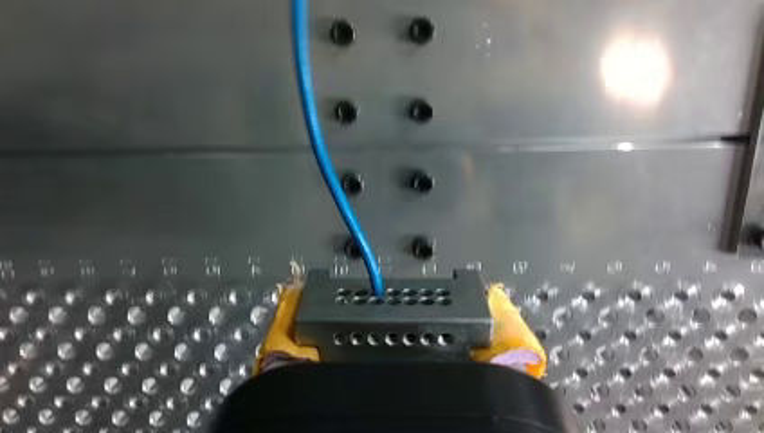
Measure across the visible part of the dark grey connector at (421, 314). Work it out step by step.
Real span ~ 4.0 cm
Opposite edges: (296, 314), (489, 314)
Span in pixels = 489 - 296 = 193 px
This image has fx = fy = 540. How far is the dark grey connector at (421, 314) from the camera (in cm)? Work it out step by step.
Depth = focal length * real span / span in pixels = 540 * 4.0 / 193 = 11.2 cm
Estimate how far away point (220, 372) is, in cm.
26.9
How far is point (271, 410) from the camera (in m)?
0.08
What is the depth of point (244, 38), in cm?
21.6
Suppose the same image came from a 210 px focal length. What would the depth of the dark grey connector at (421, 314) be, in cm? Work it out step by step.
Depth = focal length * real span / span in pixels = 210 * 4.0 / 193 = 4.4 cm
